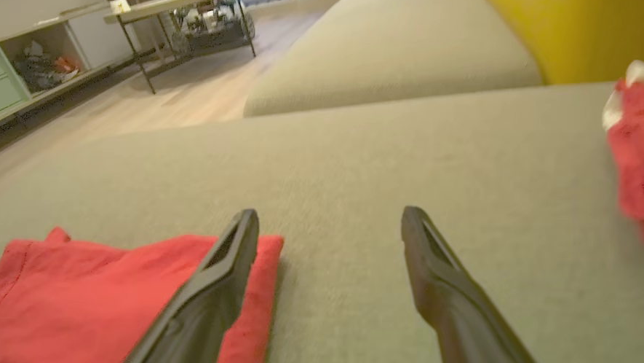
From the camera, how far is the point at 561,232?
21.3 centimetres

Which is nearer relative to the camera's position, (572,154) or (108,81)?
(572,154)

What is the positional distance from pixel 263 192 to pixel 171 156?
17.5cm

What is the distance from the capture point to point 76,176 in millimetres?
456

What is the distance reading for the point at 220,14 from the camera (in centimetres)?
245.8

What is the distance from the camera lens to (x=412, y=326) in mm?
192

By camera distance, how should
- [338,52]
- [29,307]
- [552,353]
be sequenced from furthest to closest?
[338,52]
[29,307]
[552,353]

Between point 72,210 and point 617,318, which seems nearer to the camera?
point 617,318

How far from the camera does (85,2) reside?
229.8 cm

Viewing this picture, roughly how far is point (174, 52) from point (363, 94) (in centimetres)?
217.2

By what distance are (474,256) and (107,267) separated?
0.240m

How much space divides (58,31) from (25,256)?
230.8 centimetres

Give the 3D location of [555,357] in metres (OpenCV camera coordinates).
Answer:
(0.107, 0.080, 0.165)

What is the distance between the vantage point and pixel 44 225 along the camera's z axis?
14.16 inches

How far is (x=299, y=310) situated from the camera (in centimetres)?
21.5

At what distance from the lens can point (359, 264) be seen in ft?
0.751

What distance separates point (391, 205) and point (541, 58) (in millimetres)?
480

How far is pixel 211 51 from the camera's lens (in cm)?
218.6

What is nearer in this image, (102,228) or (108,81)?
(102,228)

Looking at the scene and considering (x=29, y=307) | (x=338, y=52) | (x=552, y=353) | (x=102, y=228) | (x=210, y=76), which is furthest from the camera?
(x=210, y=76)

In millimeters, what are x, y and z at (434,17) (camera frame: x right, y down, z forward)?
(259, -375, 791)

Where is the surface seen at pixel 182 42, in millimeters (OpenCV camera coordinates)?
(-959, -953, 2389)

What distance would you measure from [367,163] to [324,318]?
14.5 centimetres
